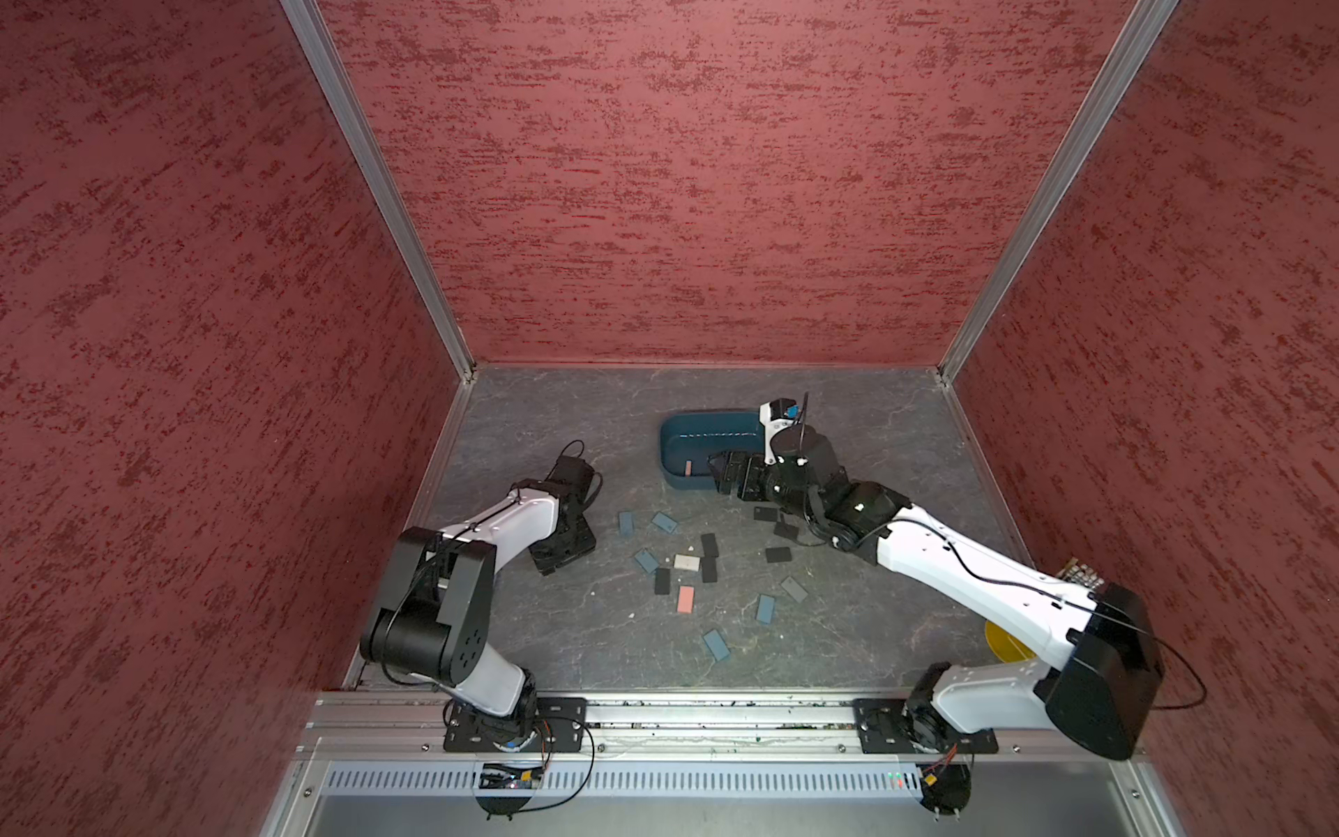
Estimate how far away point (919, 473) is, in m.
1.055
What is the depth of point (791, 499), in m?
0.638
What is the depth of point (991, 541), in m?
0.950
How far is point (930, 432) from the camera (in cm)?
111.4
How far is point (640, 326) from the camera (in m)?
1.169
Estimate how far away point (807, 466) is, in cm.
57.9
